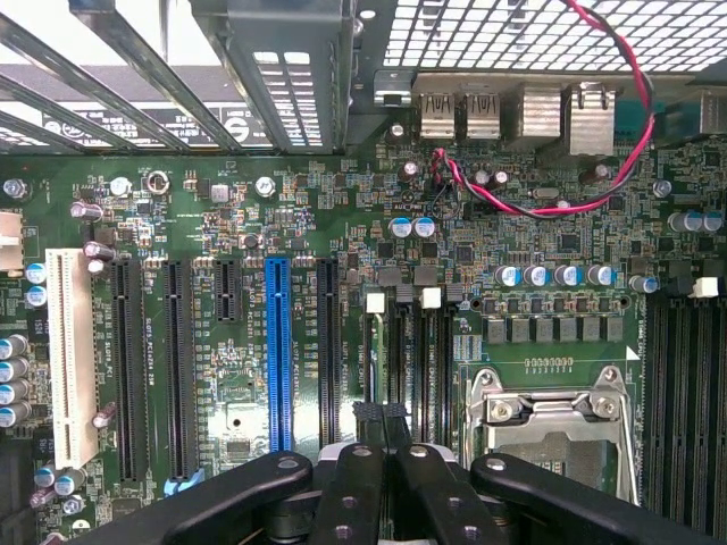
1. Relative to the camera, is the spot at (327, 85) farther off than the processor socket seen at (550, 416)?
No
2. depth check: the spot at (519, 368) vs the spot at (611, 84), which is farther
The spot at (519, 368)
3. Of the spot at (273, 228) and the spot at (131, 42), which one is farther from the camera?
The spot at (273, 228)
4. Estimate the true distance between the processor socket seen at (550, 416) and the spot at (611, 84). No need to be exact. Write numbers in words.
One hundred thirty-four millimetres
5. Where along the depth axis is the spot at (193, 57), counting from the camera? No need to be exact. Write numbers in words.
One hundred eighty-seven millimetres
6. Where along the depth axis is the spot at (560, 409), counting from the camera? No need to be exact. Write numbers in words.
One hundred ninety-two millimetres
7. If you stretched a string from the spot at (519, 368) straight to the spot at (560, 409), how long would it be? No need to be exact. Write numbers in words.
Twenty-four millimetres
